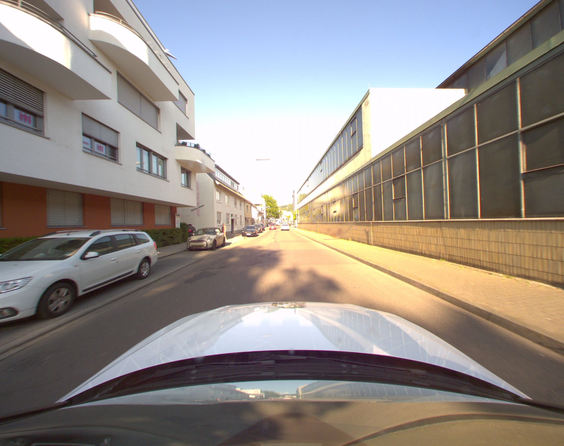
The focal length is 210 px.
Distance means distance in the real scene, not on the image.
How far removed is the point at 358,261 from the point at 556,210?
5253 millimetres

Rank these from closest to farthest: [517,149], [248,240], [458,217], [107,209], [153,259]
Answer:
1. [517,149]
2. [458,217]
3. [153,259]
4. [107,209]
5. [248,240]

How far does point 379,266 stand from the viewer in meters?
6.81

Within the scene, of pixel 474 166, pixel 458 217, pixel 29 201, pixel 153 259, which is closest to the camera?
pixel 474 166

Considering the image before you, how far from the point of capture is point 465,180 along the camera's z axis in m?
6.06

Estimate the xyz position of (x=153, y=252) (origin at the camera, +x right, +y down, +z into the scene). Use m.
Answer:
(-4.43, 1.01, 7.05)

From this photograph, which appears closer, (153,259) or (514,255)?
(514,255)

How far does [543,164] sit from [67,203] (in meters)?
15.6

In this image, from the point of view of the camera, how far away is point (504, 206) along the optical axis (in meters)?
5.02

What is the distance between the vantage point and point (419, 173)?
795 centimetres

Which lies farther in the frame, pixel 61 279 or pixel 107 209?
pixel 107 209

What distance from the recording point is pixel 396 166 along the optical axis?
9.34 meters

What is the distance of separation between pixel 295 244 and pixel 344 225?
4174mm

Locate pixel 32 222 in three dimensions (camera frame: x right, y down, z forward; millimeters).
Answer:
(-9447, 40, 7875)

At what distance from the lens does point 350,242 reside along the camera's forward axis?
14.3 metres

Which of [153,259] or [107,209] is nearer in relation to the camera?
[153,259]

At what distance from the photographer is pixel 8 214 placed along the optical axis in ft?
23.6

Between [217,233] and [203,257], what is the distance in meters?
3.40

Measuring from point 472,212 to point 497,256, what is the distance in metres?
1.32

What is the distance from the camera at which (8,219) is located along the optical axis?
7.20 meters

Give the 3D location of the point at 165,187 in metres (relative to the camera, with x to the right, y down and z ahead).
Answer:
(-8.02, -2.23, 14.04)

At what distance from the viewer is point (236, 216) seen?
3483cm

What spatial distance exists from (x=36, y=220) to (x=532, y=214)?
15.1 m
